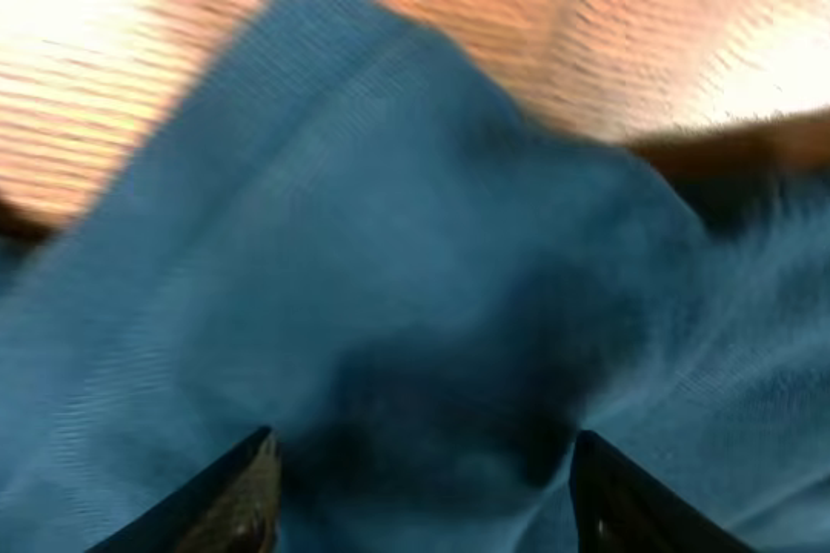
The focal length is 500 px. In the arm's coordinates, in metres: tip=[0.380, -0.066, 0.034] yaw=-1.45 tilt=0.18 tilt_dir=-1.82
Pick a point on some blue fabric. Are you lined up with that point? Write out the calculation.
Blue fabric: at (406, 281)
Going straight down, the gripper lands at: (406, 360)
Gap right in the image ≈ 0.000 m
Gap up in the image ≈ 0.019 m
Image right, in the arm's axes = (cos(yaw), sin(yaw)) = (cos(-1.45), sin(-1.45)) = (0.121, -0.993)
Image up, in the arm's axes = (-sin(yaw), cos(yaw)) = (0.993, 0.121)
Move = gap right · image right + gap up · image up = 0.000 · (0.121, -0.993) + 0.019 · (0.993, 0.121) = (0.019, 0.002) m
Goal = tip + move = (0.380, -0.066) + (0.019, 0.002) = (0.399, -0.064) m
Distance to move = √(0.019² + 0.002²) = 0.019 m
Lined up (within 0.02 m)? 0.019 < 0.02, so yes
